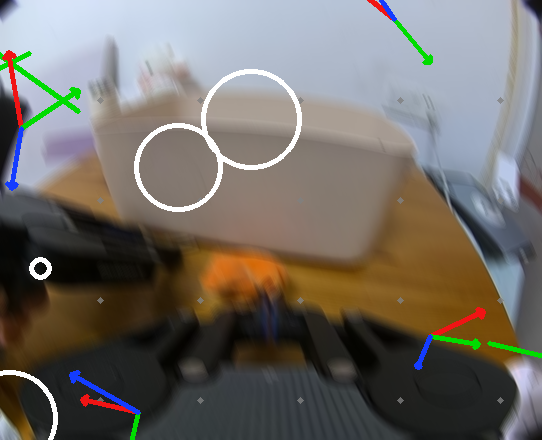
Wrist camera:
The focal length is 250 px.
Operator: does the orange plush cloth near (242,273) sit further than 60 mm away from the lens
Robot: yep
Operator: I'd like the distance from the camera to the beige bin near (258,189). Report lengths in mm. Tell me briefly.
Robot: Roughly 170 mm from the viewpoint.
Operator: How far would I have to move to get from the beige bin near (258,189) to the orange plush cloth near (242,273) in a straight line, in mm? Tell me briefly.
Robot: Roughly 60 mm.
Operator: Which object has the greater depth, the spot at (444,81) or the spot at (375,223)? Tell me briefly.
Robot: The spot at (444,81) is the farther one.
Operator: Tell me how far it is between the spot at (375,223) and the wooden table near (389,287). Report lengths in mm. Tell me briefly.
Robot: Around 66 mm, point to point.
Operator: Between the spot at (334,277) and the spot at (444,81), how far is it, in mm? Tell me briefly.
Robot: About 631 mm apart.
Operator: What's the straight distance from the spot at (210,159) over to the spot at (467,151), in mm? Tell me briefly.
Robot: They're about 746 mm apart.
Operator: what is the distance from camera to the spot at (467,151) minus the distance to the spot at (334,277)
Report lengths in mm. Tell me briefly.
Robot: Close to 325 mm.
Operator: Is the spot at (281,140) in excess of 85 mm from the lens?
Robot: yep
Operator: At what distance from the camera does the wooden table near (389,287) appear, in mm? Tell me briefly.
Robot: About 205 mm.
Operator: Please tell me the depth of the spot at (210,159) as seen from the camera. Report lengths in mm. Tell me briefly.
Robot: I'd say 158 mm.
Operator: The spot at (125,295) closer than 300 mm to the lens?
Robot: yep
